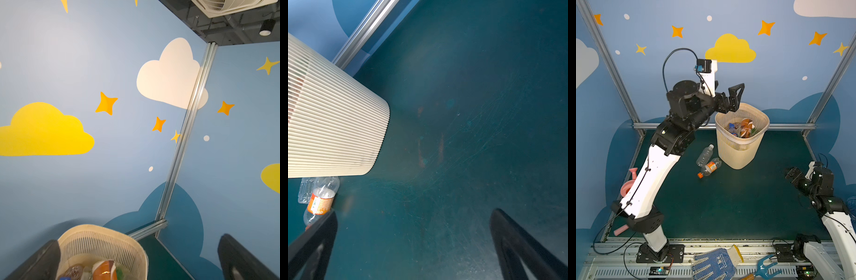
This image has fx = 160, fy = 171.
Q1. What's the distance to the mat at column 499, row 121 from the camera position, in inches? Reply in plain English.
A1. The mat at column 499, row 121 has a depth from the camera of 10.2 inches.

Q2. Which has more distance from the camera: pixel column 418, row 96 or pixel column 435, row 236? Reply in plain English.
A2. Of pixel column 435, row 236 and pixel column 418, row 96, the more distant from the viewpoint is pixel column 418, row 96.

Q3. which is deeper pixel column 407, row 97 or pixel column 529, row 69
Reply in plain English.
A3. Between pixel column 407, row 97 and pixel column 529, row 69, the one lying at greater depth is pixel column 407, row 97.

Q4. How far is pixel column 538, row 162 from where the picture was taken, in inches? Reply in plain English.
A4. From the viewpoint of this photo, pixel column 538, row 162 is 8.9 inches away.

Q5. What depth does the camera see pixel column 538, row 25 at, in inches? Reply in plain English.
A5. The depth of pixel column 538, row 25 is 10.1 inches.

